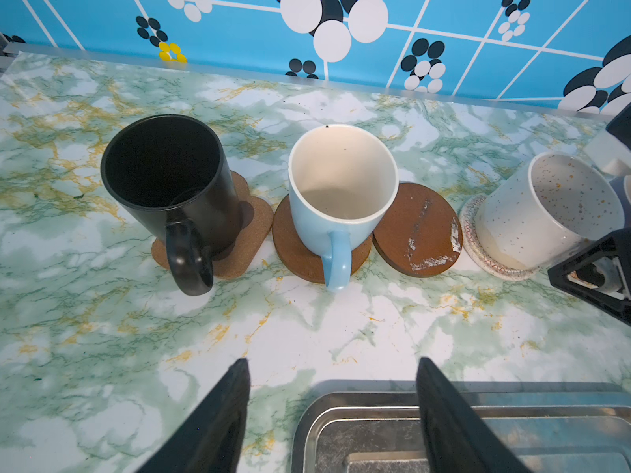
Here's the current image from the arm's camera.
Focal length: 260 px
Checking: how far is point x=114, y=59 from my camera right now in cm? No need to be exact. 38
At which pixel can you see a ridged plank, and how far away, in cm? Not in this picture
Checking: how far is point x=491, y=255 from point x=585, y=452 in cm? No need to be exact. 18
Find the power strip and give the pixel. Not in view
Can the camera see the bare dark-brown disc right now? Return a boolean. True
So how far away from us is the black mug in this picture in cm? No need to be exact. 26
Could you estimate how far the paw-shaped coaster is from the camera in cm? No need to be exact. 29
